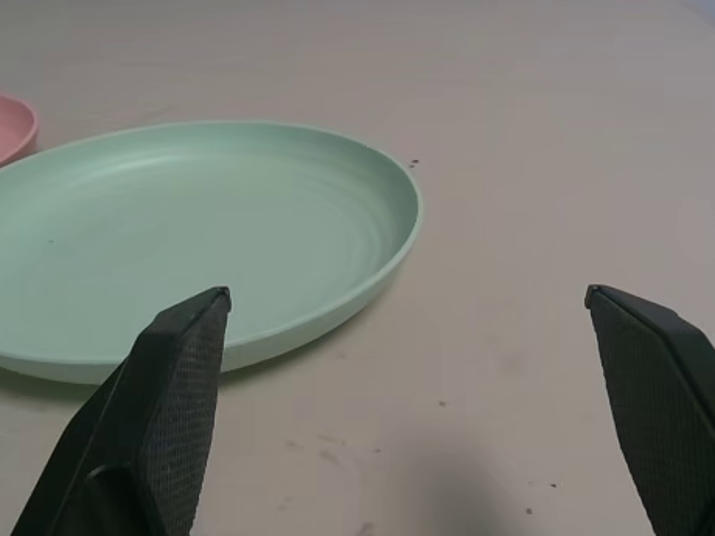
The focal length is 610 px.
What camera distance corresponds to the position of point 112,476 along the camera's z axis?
0.255 ft

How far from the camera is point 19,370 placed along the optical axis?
0.179 metres

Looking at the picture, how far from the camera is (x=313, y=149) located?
28.9 cm

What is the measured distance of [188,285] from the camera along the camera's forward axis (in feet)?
0.748

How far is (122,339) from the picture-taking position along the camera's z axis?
0.659ft

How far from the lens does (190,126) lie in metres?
0.312

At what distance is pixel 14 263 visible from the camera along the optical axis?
0.756 feet

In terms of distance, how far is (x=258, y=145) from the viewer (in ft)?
0.992
